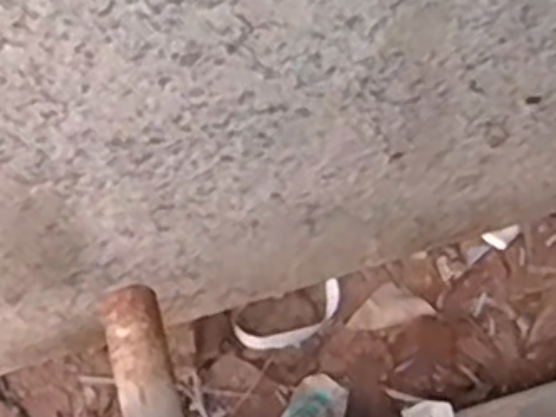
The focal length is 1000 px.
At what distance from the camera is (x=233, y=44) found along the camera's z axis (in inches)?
29.04

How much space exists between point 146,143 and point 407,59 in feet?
0.721

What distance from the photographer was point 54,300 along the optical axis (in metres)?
1.031

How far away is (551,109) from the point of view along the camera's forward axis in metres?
0.946

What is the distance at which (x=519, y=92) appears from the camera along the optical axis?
0.905 metres

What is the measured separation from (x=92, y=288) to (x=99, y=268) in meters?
0.043

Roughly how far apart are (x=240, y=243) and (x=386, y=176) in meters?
0.163

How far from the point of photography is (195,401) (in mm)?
1190

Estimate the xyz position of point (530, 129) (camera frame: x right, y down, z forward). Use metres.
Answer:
(0.249, -0.078, 0.974)

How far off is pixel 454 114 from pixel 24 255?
41.0cm

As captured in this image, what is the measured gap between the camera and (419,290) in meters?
1.246

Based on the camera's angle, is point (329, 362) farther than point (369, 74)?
Yes

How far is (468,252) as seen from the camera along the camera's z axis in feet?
4.134

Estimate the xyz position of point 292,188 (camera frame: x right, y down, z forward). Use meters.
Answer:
(0.015, -0.018, 0.949)

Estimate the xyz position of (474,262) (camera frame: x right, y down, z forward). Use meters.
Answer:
(0.253, 0.068, 1.259)

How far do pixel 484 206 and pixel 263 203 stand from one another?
0.946 feet

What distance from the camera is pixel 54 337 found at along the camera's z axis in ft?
3.635

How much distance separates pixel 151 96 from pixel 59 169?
10.7cm

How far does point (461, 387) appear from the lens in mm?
1169
